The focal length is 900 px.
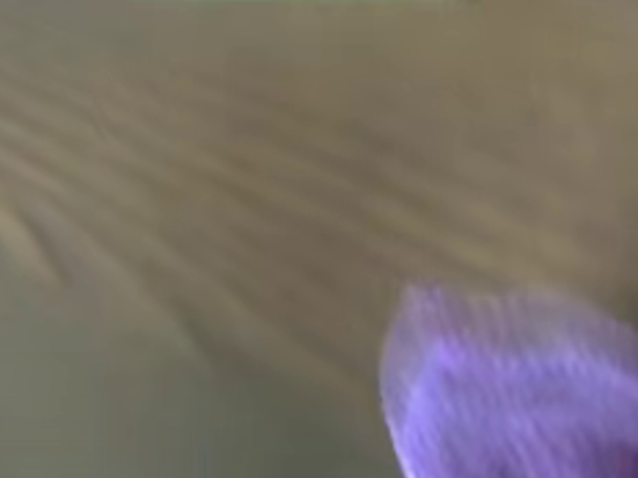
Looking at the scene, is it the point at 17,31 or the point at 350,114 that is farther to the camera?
the point at 17,31

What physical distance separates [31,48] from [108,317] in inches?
5.35

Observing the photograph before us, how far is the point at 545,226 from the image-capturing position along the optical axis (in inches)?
8.89

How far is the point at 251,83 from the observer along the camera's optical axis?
0.301 m

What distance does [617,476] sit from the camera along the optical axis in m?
0.174

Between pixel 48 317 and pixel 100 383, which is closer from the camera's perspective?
pixel 100 383

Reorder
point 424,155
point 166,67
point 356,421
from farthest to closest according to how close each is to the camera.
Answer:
1. point 166,67
2. point 424,155
3. point 356,421

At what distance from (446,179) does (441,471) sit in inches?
3.49

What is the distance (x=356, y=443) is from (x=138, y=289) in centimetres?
9.6

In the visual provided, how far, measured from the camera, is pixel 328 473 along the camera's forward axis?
0.228 metres

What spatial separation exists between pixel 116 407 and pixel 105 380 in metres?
0.011

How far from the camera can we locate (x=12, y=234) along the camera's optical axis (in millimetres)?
329

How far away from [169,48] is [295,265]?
0.111 m

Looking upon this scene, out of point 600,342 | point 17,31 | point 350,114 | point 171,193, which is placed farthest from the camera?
point 17,31

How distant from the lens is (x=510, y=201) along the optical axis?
234 mm

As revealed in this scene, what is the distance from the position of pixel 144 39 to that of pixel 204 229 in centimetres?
9.1

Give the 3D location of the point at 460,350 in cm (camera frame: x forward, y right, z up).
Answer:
(19.3, 3.2, -2.5)

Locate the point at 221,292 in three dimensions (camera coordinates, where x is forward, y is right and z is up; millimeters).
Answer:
(271, -28, -16)

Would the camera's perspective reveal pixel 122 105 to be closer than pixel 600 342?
No

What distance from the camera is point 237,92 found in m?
0.302

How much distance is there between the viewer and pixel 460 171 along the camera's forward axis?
246 mm

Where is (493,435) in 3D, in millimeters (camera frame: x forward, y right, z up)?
(185, 37, -42)

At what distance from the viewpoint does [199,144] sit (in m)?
0.301
